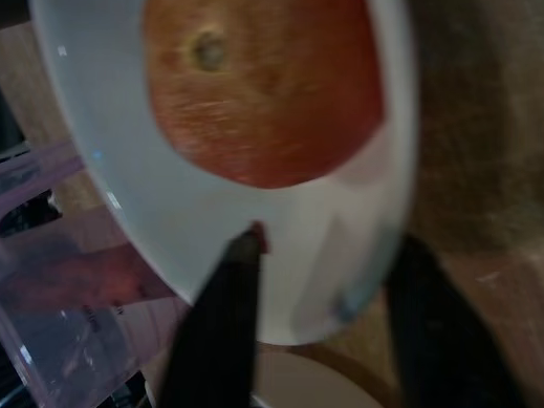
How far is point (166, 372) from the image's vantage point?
0.264ft

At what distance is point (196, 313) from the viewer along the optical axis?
0.274 ft

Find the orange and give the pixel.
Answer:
[265,57]

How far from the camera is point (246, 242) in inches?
3.75

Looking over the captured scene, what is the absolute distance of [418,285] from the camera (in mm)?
80

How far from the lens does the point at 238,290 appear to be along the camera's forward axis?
0.282 feet
